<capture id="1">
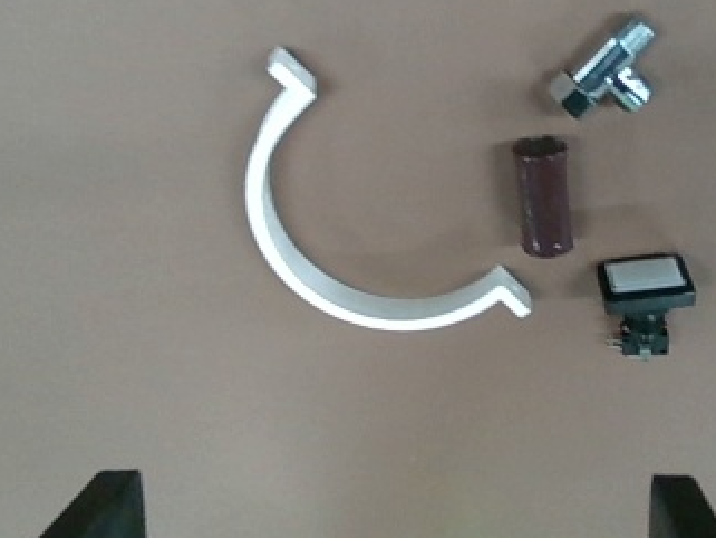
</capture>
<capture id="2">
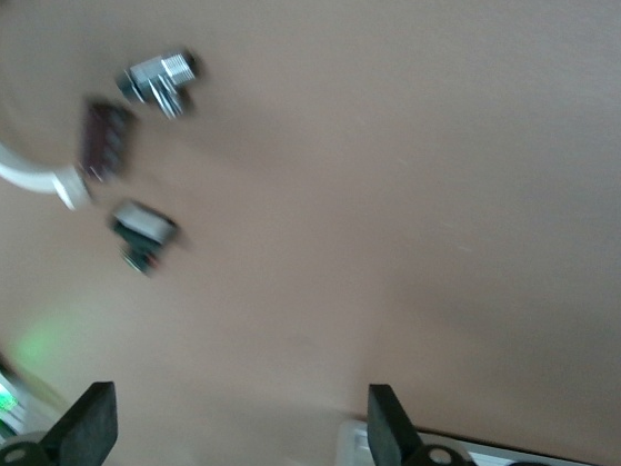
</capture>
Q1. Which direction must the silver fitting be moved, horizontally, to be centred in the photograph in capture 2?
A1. Right.

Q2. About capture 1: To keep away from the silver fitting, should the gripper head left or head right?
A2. Left.

